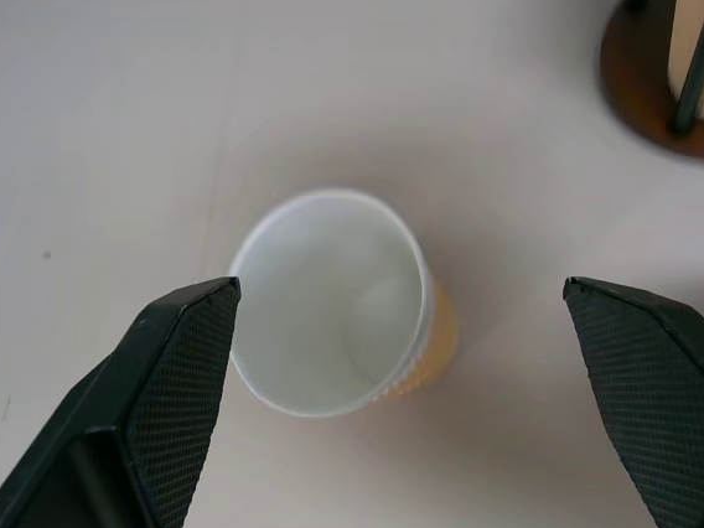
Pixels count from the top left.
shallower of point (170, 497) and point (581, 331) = point (170, 497)
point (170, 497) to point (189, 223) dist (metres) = 0.25
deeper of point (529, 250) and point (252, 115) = point (252, 115)
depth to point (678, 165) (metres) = 0.20
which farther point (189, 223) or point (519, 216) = point (189, 223)
